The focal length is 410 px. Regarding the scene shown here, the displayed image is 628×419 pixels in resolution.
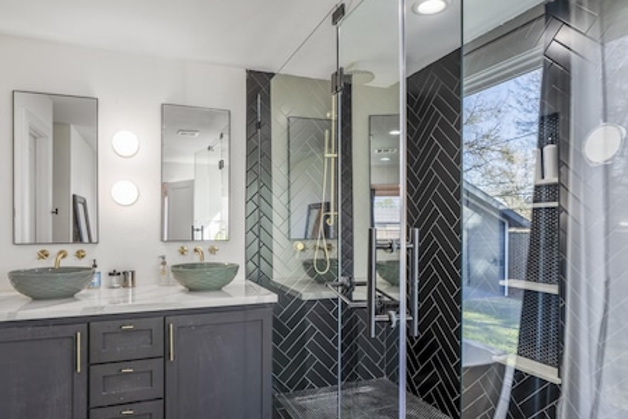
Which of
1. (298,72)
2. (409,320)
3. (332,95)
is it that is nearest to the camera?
(409,320)

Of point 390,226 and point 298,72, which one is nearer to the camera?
point 390,226

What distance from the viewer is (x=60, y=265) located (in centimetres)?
252

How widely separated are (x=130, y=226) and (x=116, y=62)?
42.1 inches

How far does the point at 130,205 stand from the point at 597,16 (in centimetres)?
272

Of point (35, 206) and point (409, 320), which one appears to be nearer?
point (409, 320)

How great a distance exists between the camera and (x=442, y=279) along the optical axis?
253 cm

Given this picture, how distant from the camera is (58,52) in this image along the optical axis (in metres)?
2.57

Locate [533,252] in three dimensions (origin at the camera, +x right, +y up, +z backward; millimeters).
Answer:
(1080, -218, -2066)

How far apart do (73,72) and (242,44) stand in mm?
1082

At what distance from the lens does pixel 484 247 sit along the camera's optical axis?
2.13 metres

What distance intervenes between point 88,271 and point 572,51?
266 centimetres

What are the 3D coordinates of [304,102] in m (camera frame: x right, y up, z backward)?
(-0.07, 0.69, -2.73)

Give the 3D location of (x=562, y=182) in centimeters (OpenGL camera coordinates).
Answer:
(116, 12, -197)

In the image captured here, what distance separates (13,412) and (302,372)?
1587 mm

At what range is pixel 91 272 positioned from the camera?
224cm

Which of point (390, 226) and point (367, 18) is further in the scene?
point (367, 18)

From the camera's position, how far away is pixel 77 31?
2.41 m

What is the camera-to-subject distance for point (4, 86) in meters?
2.45

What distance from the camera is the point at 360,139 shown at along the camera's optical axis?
1.98 meters

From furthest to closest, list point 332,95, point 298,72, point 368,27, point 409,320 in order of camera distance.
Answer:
1. point 298,72
2. point 332,95
3. point 368,27
4. point 409,320

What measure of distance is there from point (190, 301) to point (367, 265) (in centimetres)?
111

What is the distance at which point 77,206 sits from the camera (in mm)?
2558
